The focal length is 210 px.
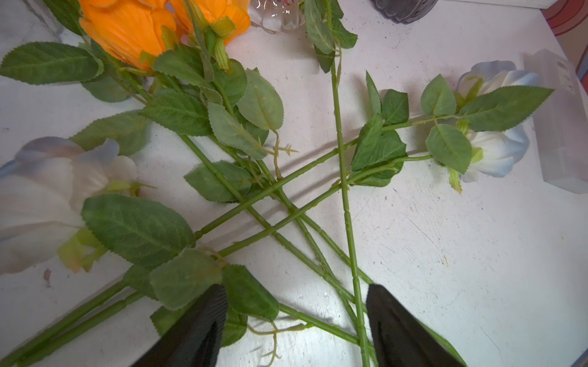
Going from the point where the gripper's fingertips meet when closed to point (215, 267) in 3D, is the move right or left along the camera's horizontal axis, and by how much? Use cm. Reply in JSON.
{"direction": "left", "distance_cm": 5.0}

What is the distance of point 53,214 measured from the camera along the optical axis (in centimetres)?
9.7

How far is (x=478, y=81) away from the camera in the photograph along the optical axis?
23.0cm

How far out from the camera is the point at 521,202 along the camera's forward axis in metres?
0.262

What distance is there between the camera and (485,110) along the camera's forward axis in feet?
0.661

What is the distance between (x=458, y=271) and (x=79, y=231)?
1.005ft

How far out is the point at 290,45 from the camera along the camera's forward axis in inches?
8.83

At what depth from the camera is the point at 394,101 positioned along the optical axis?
23.6cm

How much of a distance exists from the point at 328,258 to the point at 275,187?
0.075 metres

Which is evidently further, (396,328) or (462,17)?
(462,17)

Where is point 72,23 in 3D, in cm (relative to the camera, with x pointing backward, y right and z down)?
(-14.7, -15.9, -10.5)

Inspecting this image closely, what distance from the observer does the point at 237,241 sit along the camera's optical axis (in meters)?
0.159

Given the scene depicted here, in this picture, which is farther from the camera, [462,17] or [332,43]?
[462,17]

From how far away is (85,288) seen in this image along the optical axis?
134mm

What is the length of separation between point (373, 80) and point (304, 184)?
0.154m

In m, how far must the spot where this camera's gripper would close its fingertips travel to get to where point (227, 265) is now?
0.069

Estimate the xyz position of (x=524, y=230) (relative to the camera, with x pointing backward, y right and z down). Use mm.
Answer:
(-252, 282, 57)

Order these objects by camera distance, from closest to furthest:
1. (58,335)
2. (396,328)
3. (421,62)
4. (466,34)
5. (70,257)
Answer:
1. (396,328)
2. (70,257)
3. (58,335)
4. (421,62)
5. (466,34)

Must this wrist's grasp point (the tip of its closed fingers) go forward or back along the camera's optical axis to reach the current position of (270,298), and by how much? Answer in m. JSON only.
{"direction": "forward", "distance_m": 0.054}

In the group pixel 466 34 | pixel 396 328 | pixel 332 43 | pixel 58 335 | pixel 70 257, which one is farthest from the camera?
pixel 466 34

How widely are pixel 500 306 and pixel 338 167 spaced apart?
8.72 inches

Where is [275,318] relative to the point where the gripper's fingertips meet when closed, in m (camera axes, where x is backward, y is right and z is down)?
(-0.050, -0.014, 0.041)

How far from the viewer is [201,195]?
0.165 m

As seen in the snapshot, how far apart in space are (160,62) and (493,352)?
362mm

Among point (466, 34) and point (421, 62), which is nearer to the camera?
point (421, 62)

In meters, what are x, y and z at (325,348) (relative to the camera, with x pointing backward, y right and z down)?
(-0.162, 0.024, 0.125)

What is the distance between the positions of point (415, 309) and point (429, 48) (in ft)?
1.021
